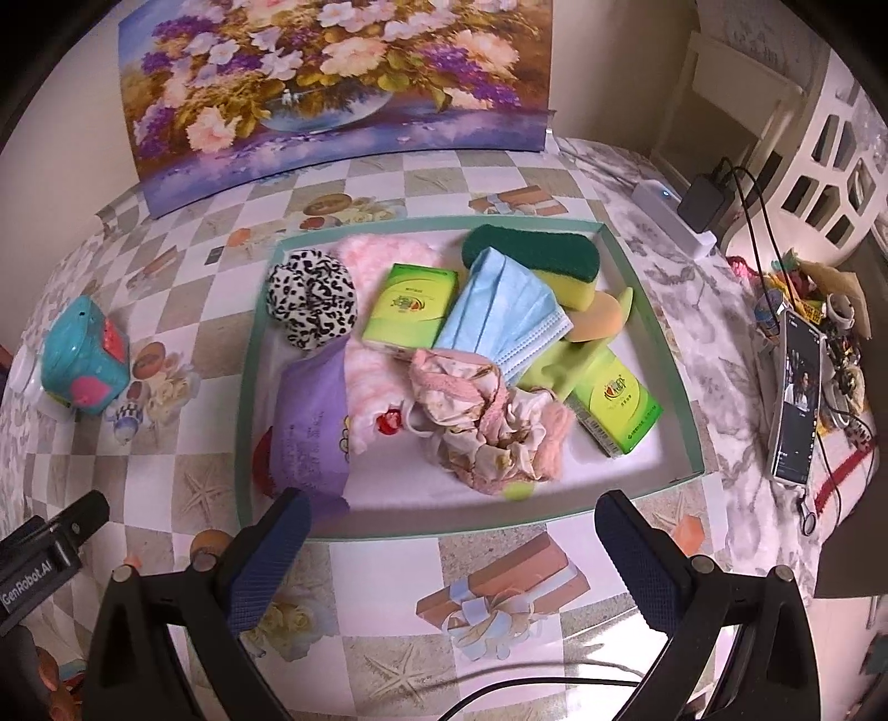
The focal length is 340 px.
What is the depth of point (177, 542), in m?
0.171
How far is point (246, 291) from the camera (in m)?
0.258
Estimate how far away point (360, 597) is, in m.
0.171
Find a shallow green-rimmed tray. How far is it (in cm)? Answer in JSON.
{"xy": [399, 497], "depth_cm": 19.5}
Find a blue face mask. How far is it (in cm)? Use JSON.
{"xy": [506, 316], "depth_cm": 19.8}
